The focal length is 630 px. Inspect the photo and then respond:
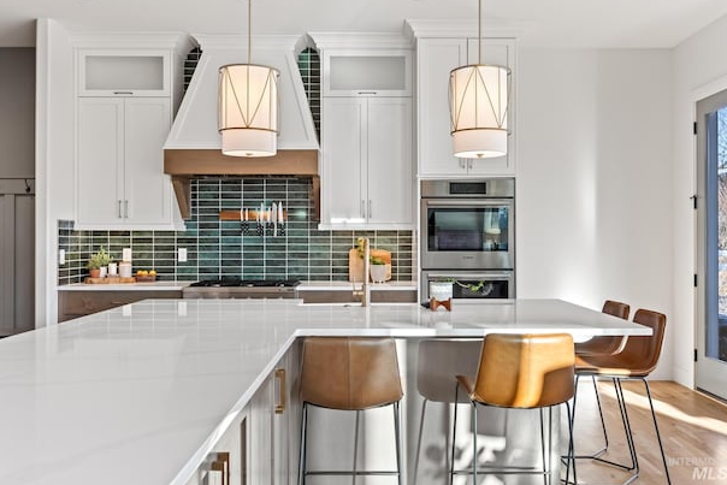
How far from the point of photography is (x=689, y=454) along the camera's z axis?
11.5 ft

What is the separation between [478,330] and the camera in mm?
2484

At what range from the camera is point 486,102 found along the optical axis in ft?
8.87

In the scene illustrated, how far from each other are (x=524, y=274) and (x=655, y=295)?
1.16 meters

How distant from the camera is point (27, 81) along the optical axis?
5408mm

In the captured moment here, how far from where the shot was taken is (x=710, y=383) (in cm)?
487

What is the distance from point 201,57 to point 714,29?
401 cm

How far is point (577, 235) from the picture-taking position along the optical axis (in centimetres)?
548

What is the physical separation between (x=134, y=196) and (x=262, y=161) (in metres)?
1.10

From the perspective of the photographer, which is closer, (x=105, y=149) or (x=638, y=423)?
(x=638, y=423)

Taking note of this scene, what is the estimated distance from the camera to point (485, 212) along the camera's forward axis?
484 centimetres

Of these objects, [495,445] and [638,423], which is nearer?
[495,445]

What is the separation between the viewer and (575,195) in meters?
5.47

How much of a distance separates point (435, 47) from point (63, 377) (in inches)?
157

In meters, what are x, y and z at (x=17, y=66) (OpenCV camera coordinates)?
(-2.97, -1.51, 5.41)

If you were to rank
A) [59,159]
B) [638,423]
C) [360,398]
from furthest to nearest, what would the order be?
[59,159] → [638,423] → [360,398]

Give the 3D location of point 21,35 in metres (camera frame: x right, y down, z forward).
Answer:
(-2.75, -1.66, 5.06)

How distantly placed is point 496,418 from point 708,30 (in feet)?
12.6

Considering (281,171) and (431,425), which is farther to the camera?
(281,171)

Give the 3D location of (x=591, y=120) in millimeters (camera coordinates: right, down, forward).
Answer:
(1999, -1065, 5460)

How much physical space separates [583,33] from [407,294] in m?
2.54

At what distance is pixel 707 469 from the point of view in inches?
129

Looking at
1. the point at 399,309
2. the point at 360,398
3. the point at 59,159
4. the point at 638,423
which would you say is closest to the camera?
the point at 360,398
